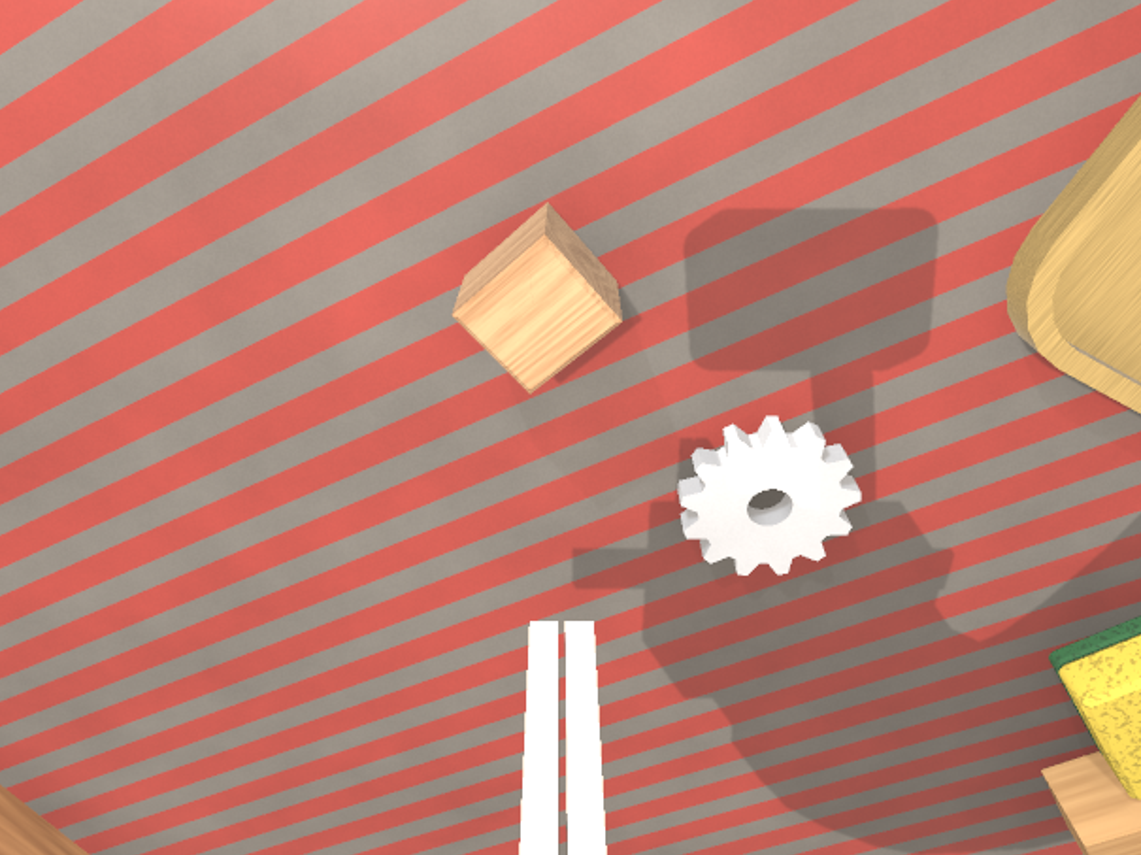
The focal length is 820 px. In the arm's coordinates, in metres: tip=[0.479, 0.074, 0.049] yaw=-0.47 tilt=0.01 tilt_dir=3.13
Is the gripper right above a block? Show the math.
Block: at (538, 299)
Where the gripper would land: (566, 324)
Gap right in the image ≈ -0.007 m
Gap up in the image ≈ 0.007 m
Image right, in the arm's axes = (cos(yaw), sin(yaw)) = (cos(-0.47), sin(-0.47)) = (0.892, -0.453)
Image up, in the arm's axes = (-sin(yaw), cos(yaw)) = (0.453, 0.892)
Move = gap right × image right + gap up × image up = -0.007 × (0.892, -0.453) + 0.007 × (0.453, 0.892) = (-0.003, 0.009) m
Target = tip + move = (0.479, 0.074) + (-0.003, 0.009) = (0.476, 0.083) m
Length of the move = √((-0.003)² + 0.009²) = 0.009 m
Lined up (within 0.02 m)? 0.009 < 0.02, so yes
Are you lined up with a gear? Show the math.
Gear: at (759, 470)
Where the gripper would land: (566, 324)
Gap right in the image ≈ 0.058 m
Gap up in the image ≈ -0.056 m
Image right, in the arm's axes = (cos(yaw), sin(yaw)) = (cos(-0.47), sin(-0.47)) = (0.892, -0.453)
Image up, in the arm's axes = (-sin(yaw), cos(yaw)) = (0.453, 0.892)
Move = gap right × image right + gap up × image up = 0.058 × (0.892, -0.453) + (-0.056) × (0.453, 0.892) = (0.026, -0.076) m
Target = tip + move = (0.479, 0.074) + (0.026, -0.076) = (0.505, -0.002) m
Length of the move = √(0.026² + (-0.076)²) = 0.080 m
Lined up (within 0.02 m)? 0.080 ≥ 0.02, so no
